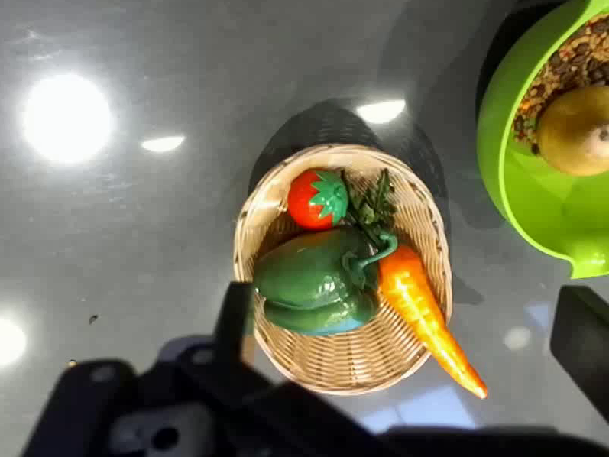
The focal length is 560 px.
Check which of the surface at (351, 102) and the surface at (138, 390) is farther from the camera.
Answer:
The surface at (351, 102).
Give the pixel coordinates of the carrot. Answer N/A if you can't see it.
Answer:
(425, 311)
